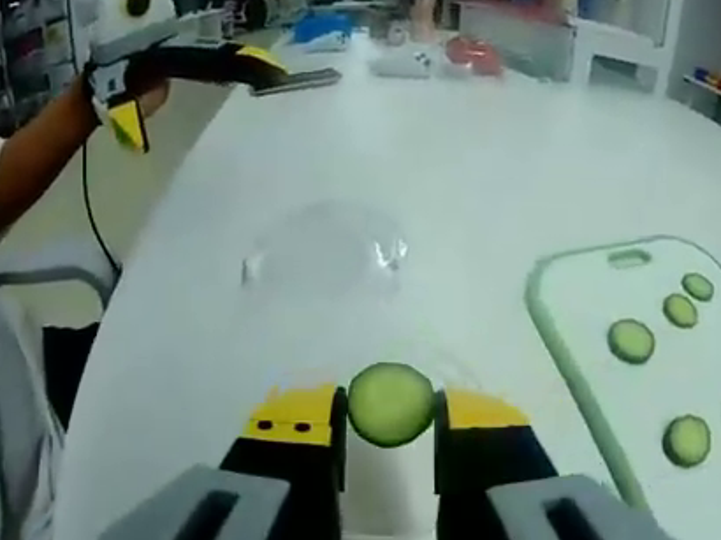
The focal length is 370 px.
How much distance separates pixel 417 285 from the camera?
0.230 metres

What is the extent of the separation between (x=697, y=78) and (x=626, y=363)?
9.152ft

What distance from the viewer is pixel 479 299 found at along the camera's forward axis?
0.219 meters

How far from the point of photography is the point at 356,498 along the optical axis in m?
0.136

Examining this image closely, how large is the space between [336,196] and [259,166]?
4.04 inches

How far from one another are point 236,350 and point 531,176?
30.9cm

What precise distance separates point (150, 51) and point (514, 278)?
0.338 m

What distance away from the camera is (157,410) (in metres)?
0.163

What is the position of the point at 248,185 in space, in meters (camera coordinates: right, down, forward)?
(-0.104, -0.075, 0.327)

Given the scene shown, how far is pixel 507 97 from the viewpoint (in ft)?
1.811

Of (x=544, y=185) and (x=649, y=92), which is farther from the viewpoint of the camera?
(x=649, y=92)

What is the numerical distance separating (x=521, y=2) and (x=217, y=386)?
1141 millimetres

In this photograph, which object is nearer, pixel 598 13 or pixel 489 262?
pixel 489 262

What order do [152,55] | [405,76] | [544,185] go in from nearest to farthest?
[152,55]
[544,185]
[405,76]

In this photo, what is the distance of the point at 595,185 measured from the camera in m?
0.321

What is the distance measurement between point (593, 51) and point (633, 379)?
820mm

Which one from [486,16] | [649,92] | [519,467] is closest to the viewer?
[519,467]

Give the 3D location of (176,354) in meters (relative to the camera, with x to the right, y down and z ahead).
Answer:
(-0.104, 0.051, 0.190)

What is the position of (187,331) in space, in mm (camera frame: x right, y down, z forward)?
(-103, 39, 203)

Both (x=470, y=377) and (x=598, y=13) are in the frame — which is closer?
(x=470, y=377)

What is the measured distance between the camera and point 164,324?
20.6 cm

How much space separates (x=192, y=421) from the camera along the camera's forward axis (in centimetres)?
16.1

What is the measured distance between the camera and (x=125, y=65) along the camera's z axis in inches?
8.61
